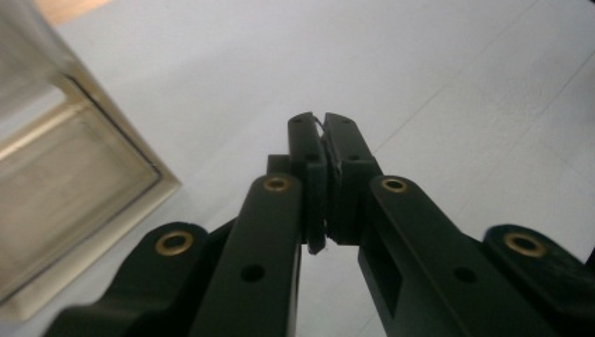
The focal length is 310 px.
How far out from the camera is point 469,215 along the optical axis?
27.7 centimetres

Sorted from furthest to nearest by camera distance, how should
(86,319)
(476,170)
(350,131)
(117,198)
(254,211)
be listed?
(476,170) → (117,198) → (350,131) → (254,211) → (86,319)

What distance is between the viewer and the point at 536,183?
0.299 m

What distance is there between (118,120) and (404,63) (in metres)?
0.293

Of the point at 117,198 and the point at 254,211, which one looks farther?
the point at 117,198

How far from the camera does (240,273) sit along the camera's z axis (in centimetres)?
5.5

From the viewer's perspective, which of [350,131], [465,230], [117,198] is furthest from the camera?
[465,230]

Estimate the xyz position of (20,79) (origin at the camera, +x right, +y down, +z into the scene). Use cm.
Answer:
(-12.7, -4.1, 13.8)

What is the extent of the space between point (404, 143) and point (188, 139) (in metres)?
0.203

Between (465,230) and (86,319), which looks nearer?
(86,319)

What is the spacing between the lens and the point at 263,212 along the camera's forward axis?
0.071 meters

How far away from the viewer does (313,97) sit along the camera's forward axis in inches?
11.95

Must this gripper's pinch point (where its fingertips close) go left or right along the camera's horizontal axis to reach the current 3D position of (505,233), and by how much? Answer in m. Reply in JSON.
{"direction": "right", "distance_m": 0.041}

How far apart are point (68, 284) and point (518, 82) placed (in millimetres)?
472

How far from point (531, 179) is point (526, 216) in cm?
4.2

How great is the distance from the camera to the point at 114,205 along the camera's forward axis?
0.244 meters

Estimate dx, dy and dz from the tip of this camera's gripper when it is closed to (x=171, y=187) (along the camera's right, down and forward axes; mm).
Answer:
(-110, 20, 146)

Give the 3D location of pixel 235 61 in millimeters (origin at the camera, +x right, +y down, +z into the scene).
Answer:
(-64, -109, 309)

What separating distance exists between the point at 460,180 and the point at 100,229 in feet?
1.039

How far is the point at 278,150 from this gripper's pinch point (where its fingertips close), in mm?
173

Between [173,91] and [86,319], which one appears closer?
[86,319]

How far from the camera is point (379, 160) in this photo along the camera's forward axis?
11.25 inches

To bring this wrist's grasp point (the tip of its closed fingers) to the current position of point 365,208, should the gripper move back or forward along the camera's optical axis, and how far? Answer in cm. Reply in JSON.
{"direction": "back", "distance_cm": 2.2}

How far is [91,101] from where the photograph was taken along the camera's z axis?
271 millimetres

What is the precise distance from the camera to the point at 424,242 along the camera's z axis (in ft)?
0.204

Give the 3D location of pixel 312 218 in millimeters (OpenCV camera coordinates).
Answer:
(4, 15, 92)

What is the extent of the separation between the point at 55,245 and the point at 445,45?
425 millimetres
